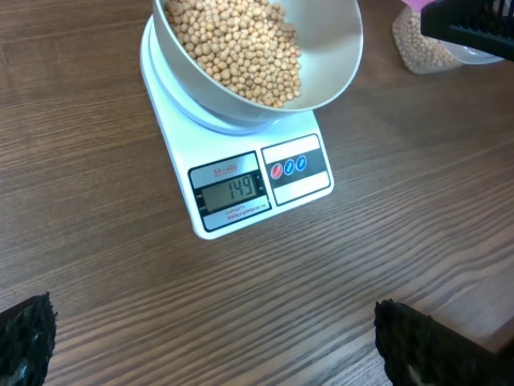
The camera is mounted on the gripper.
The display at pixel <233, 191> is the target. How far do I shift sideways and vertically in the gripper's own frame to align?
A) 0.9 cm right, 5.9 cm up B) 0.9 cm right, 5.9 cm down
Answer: B
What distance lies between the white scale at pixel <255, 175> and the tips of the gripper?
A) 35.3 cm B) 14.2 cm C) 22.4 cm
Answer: C
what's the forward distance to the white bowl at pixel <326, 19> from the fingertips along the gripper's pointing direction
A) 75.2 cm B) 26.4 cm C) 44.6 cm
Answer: B
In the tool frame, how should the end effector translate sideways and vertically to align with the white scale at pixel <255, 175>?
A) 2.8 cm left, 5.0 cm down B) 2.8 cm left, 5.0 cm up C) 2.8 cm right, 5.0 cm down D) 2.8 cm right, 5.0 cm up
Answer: C
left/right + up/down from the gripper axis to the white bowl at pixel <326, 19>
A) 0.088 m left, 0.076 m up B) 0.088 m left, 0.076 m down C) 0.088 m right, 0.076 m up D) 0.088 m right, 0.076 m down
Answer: C
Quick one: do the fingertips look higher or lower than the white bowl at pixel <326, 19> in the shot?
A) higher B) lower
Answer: B
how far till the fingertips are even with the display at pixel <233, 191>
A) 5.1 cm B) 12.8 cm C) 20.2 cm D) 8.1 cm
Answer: C
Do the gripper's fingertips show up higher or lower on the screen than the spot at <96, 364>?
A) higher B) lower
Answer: A
